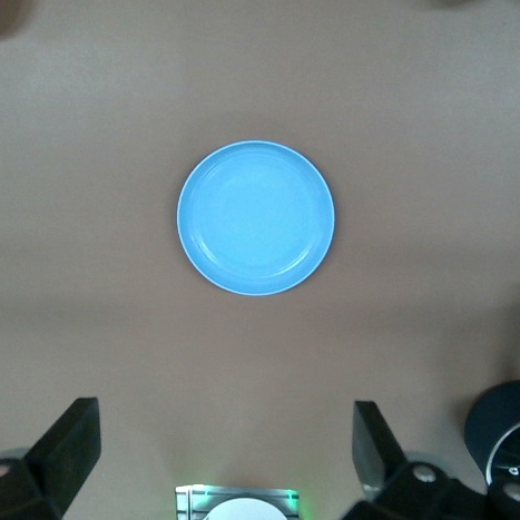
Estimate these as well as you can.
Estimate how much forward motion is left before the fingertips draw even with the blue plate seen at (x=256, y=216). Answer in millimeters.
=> 412 mm
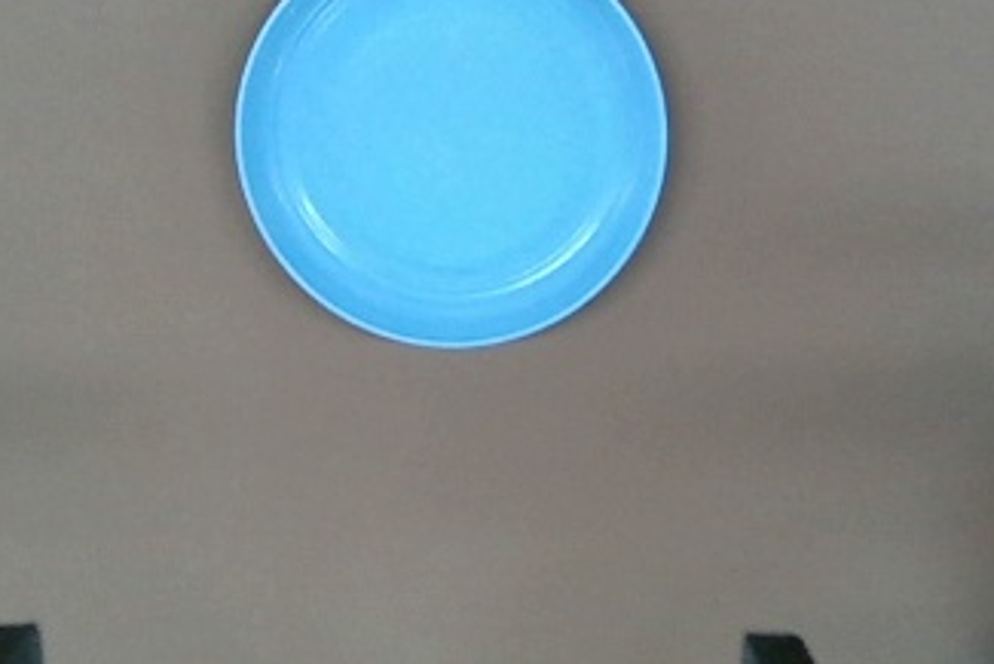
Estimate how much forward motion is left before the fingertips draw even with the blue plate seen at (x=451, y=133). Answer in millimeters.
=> 413 mm
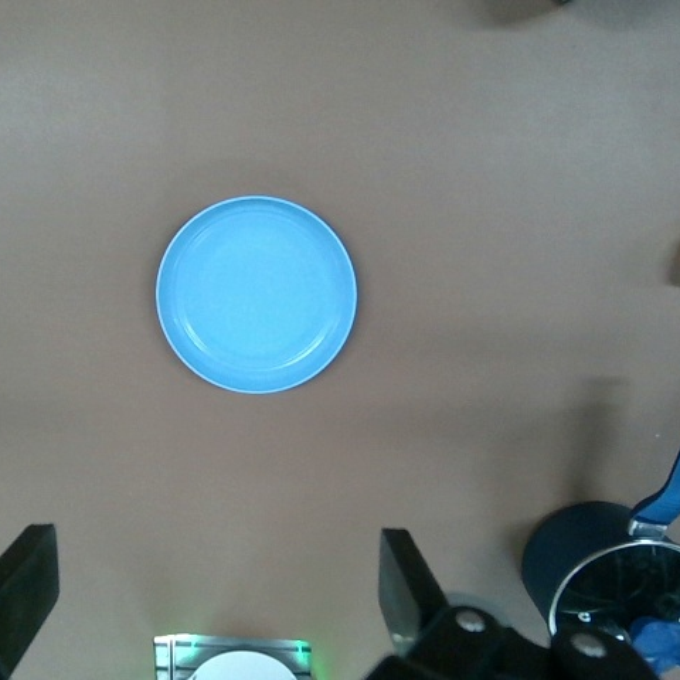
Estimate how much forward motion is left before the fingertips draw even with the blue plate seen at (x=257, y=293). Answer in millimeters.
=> 411 mm
